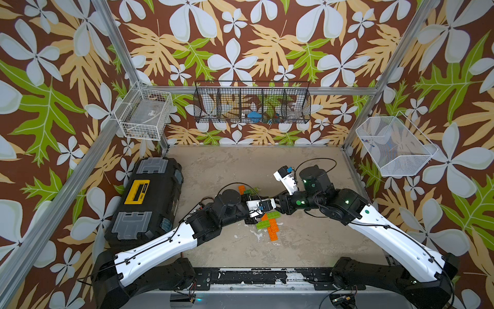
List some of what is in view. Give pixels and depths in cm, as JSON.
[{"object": "white mesh basket", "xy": [389, 140], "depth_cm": 89.4}, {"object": "black base rail", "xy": [322, 278], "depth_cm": 75.5}, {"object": "black wire basket", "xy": [279, 102], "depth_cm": 98.8}, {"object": "white wire basket", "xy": [143, 114], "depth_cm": 86.7}, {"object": "black yellow toolbox", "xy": [146, 212], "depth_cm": 75.1}]
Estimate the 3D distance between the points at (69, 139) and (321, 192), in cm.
76.3
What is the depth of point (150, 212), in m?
0.75
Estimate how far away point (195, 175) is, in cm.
108.9
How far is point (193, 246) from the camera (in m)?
0.50
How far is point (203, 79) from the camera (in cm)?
92.1
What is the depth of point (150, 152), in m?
1.10
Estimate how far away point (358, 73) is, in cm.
90.7
